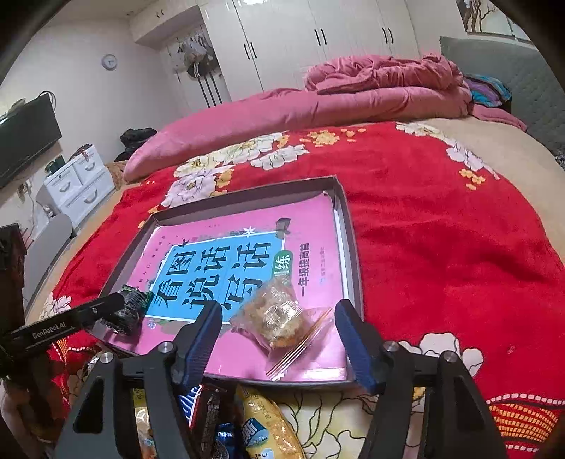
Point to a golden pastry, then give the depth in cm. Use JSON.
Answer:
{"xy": [279, 318], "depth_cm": 13.7}

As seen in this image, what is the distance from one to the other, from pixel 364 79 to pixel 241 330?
0.727 meters

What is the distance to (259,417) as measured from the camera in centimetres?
10.2

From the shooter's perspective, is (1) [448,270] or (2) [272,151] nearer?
(1) [448,270]

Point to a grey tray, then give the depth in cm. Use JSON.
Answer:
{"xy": [353, 254], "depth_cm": 16.8}

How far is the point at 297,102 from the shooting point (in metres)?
0.537

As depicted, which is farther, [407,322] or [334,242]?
[334,242]

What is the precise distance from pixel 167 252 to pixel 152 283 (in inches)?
2.11

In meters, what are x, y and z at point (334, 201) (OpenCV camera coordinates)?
(0.064, -0.054, 0.245)

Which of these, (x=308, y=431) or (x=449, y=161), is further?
(x=449, y=161)

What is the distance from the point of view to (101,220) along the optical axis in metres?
0.508

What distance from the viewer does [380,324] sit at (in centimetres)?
14.1

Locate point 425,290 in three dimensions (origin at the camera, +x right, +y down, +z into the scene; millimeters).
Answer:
(123, 36, 151)

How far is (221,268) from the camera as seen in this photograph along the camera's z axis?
0.228 metres

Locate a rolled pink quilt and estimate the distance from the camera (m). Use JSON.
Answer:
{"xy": [353, 95], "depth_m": 0.497}

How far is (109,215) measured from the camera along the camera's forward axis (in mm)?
509

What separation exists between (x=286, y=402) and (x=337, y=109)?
0.646m

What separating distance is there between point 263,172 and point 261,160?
1.33 inches

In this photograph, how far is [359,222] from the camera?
0.723ft

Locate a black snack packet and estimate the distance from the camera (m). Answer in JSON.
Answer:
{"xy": [129, 309], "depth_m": 0.190}

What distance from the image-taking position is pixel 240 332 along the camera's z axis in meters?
0.170
